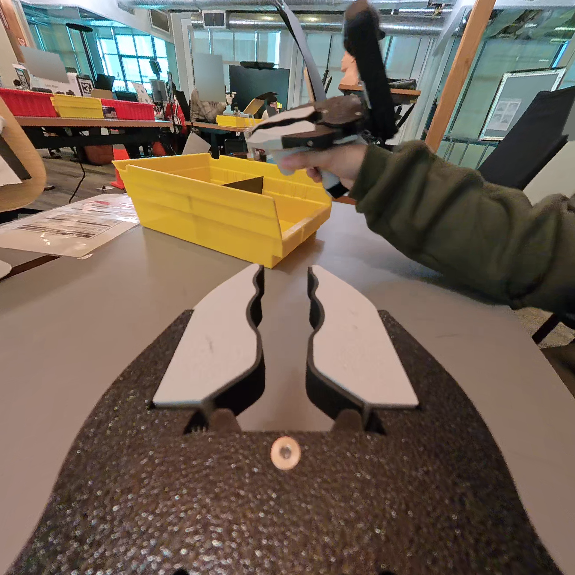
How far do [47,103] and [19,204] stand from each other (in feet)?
5.482

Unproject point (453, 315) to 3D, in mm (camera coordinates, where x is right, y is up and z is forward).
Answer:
(200, -34, 291)

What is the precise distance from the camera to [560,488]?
6.03 inches

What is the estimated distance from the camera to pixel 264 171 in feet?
1.585

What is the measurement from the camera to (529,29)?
396.3cm

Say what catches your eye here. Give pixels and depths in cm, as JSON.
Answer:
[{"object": "bin", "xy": [199, 202], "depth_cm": 33.1}, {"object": "grey table", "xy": [93, 311], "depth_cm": 24.7}]

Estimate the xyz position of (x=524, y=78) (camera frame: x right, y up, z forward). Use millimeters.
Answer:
(1256, 1104, 1276)

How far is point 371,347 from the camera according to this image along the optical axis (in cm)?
7.8

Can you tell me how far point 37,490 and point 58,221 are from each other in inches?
17.31

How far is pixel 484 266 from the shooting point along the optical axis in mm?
294

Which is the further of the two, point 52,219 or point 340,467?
point 52,219

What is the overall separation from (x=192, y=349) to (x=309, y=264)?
30.2 centimetres

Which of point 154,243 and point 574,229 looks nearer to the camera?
point 574,229

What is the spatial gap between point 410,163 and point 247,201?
0.192 meters

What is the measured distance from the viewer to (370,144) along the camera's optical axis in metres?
0.294

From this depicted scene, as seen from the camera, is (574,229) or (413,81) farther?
(413,81)

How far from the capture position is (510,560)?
0.037 meters

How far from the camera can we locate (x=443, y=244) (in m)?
0.299
